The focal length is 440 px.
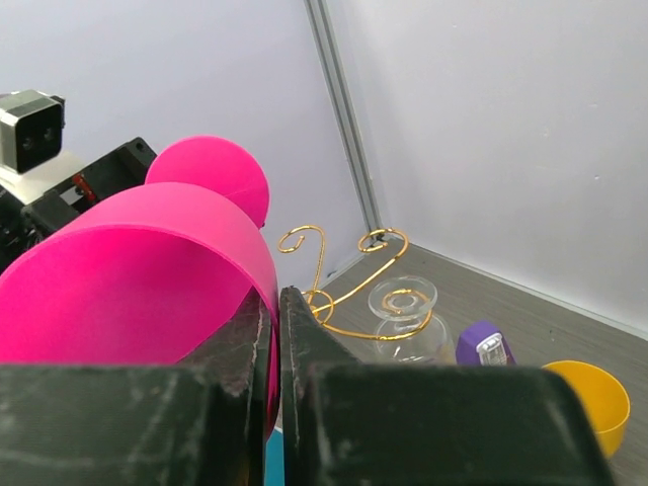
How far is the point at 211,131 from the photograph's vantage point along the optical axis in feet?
2.607

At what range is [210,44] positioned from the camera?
0.748 meters

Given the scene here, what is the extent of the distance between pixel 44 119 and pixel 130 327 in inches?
7.52

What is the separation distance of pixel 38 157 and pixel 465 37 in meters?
0.605

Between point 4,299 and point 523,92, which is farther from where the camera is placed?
point 523,92

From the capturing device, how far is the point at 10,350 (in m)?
0.116

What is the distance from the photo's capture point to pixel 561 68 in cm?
58.5

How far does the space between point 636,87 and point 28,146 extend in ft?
2.041

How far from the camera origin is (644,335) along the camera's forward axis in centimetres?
67.9

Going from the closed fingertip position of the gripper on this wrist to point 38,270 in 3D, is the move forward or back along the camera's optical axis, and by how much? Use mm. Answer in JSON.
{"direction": "back", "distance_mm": 26}

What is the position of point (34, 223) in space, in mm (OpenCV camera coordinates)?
(-169, -12, 240)

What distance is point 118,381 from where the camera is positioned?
0.032 meters

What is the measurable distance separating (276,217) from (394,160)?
273mm

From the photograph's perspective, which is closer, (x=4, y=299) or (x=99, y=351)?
(x=4, y=299)

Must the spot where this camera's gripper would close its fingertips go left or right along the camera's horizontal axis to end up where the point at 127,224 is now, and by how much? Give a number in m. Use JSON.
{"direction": "left", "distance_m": 0.030}

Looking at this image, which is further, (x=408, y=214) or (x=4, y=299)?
(x=408, y=214)

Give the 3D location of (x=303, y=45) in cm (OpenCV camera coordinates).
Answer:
(-4.3, -38.7, 85.5)

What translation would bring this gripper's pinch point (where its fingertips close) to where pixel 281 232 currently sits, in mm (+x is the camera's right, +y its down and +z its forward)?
(-78, -41, 810)

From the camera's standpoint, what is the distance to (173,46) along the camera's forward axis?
28.09 inches

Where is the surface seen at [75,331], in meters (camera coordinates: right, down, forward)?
(-0.083, 0.030, 0.138)

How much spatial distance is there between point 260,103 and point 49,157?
59.5 centimetres

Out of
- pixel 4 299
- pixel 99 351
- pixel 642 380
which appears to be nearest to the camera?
pixel 4 299

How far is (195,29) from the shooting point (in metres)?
0.727

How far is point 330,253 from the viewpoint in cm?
105.9

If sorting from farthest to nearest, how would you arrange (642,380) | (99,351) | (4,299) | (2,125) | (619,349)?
(619,349)
(642,380)
(2,125)
(99,351)
(4,299)

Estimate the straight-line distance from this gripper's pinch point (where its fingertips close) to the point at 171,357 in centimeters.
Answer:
4.9

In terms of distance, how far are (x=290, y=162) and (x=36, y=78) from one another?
47.4 cm
